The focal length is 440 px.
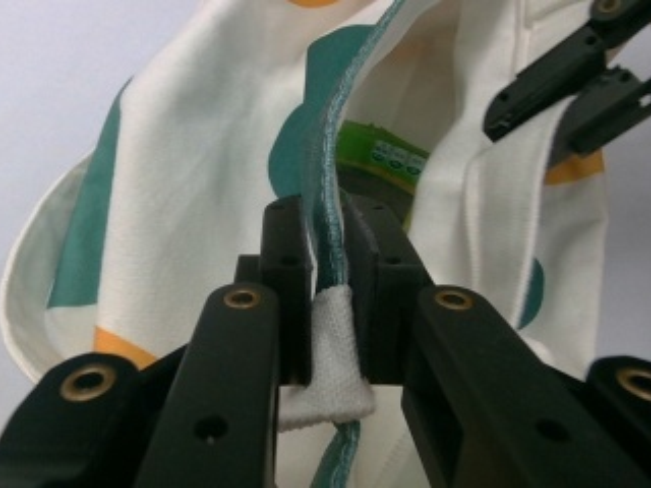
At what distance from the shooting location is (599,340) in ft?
0.746

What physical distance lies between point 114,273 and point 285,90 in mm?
142

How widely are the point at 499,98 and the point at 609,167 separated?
0.162 meters

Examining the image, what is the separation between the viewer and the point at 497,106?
153 millimetres

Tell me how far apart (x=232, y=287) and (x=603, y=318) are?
22.1cm

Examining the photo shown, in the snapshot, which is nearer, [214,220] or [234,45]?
[214,220]

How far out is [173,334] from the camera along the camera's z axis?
0.498 feet

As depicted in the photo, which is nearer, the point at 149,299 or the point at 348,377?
the point at 348,377

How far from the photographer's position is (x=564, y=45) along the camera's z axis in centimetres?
14.7

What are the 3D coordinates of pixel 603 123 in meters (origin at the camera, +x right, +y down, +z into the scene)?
(0.085, -0.037, 0.142)

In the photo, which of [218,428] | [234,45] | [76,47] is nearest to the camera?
[218,428]

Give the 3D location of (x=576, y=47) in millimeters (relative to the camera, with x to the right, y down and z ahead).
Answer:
(79, -62, 144)

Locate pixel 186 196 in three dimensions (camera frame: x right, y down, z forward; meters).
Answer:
(-0.056, -0.019, 0.172)

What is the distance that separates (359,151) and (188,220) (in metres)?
0.100

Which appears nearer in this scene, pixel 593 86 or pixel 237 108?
pixel 593 86

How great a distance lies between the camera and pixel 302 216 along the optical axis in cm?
10.6

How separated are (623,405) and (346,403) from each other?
4.4cm

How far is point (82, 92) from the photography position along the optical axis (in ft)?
0.834

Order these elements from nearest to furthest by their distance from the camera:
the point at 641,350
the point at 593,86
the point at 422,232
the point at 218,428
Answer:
1. the point at 218,428
2. the point at 593,86
3. the point at 422,232
4. the point at 641,350

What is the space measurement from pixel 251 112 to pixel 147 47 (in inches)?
4.32

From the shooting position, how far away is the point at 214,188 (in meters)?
0.190

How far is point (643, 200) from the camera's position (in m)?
0.266

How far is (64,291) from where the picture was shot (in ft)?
0.569
